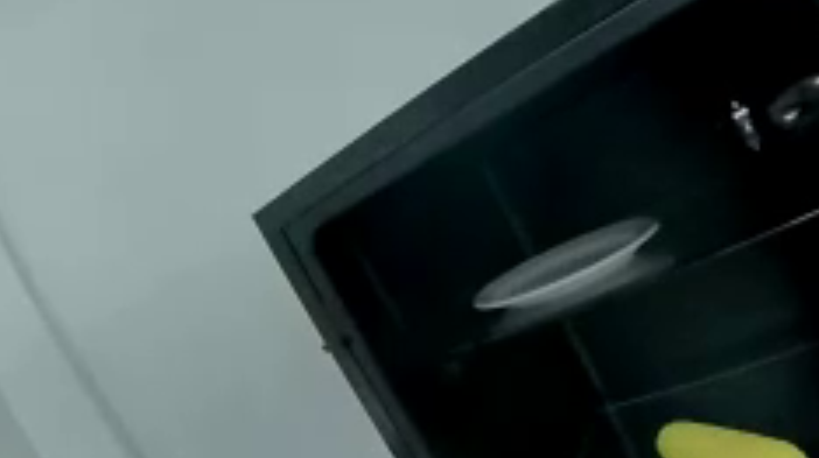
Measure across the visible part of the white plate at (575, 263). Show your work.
Physical size ≈ 16.1 cm
Opposite edges: (480, 307), (657, 231)
Apparent size = √((657 - 480)² + (307 - 231)²) = 193 px
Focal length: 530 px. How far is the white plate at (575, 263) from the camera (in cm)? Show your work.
Distance = focal length × physical size / apparent size = 530 × 16.1 / 193 = 44.2 cm
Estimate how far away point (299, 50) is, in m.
0.834
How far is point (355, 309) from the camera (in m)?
0.368
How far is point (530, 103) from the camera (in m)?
0.266
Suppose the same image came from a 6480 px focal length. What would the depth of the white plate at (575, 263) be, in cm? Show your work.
Distance = focal length × physical size / apparent size = 6480 × 16.1 / 193 = 540.6 cm
